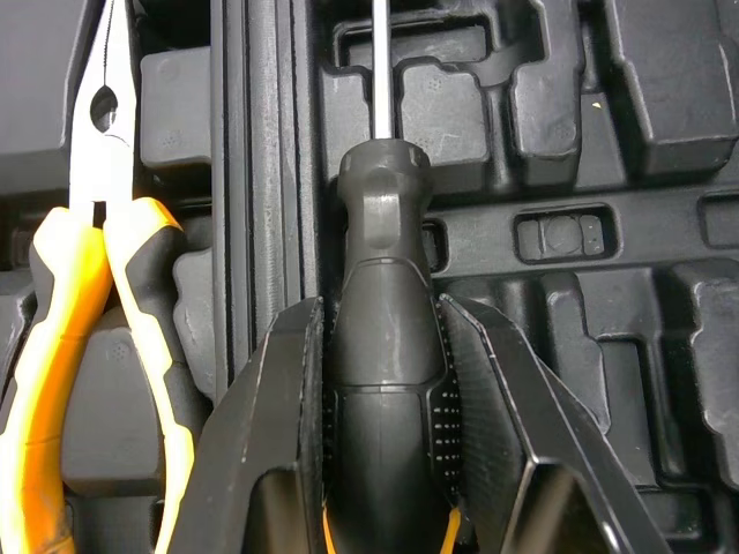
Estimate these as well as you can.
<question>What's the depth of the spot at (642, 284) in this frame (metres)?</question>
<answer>approx. 0.110 metres</answer>
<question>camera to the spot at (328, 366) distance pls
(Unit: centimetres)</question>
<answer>approx. 8.3 centimetres</answer>
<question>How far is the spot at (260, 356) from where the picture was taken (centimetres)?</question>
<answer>approx. 6.9 centimetres</answer>
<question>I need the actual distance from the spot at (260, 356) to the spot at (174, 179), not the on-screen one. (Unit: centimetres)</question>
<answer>approx. 7.3 centimetres</answer>
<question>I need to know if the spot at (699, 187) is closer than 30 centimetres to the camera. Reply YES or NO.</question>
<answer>YES</answer>
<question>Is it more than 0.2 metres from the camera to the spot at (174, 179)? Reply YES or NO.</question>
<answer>NO</answer>
